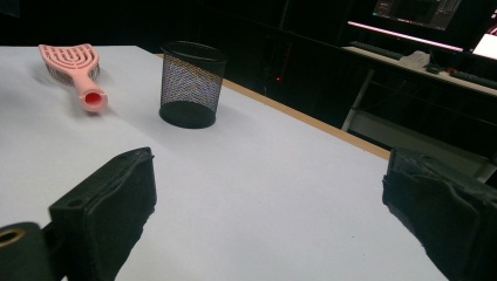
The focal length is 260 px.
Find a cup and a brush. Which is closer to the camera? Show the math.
Cup: at (191, 82), depth ≈ 32.2 cm
Brush: at (73, 67), depth ≈ 36.4 cm
Compare the depths: 32.2 < 36.4
Closer to the camera: cup
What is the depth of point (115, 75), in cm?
45.8
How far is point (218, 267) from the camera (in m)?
0.185
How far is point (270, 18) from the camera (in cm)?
152.2
